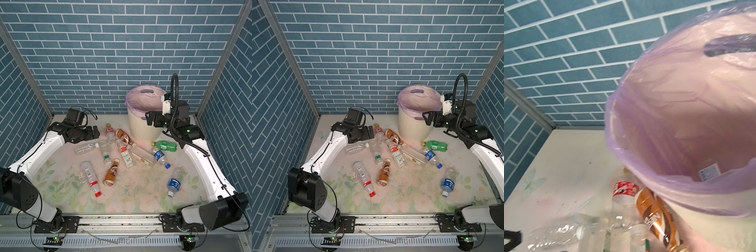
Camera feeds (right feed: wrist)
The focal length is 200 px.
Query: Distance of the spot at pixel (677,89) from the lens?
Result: 14.1 inches
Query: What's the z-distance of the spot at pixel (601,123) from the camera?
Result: 31.9 inches
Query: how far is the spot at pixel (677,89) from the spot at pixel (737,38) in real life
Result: 4.7 inches
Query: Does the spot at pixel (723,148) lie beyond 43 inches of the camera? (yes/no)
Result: No
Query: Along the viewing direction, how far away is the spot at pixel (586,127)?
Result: 32.9 inches
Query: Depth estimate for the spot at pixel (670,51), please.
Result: 12.7 inches
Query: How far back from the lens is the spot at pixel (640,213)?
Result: 17.3 inches
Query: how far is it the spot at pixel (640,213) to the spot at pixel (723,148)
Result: 9.2 inches
